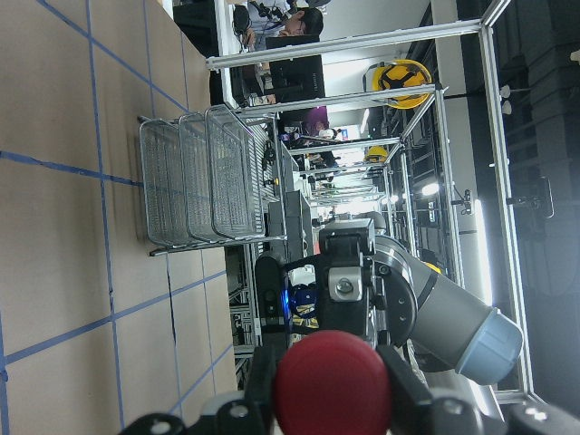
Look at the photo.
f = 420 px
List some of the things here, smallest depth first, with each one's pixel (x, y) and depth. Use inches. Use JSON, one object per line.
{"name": "metal wire basket", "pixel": [193, 141], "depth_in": 34.6}
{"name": "metal wire basket", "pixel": [163, 181], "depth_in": 35.0}
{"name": "metal wire basket", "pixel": [229, 140], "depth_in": 37.5}

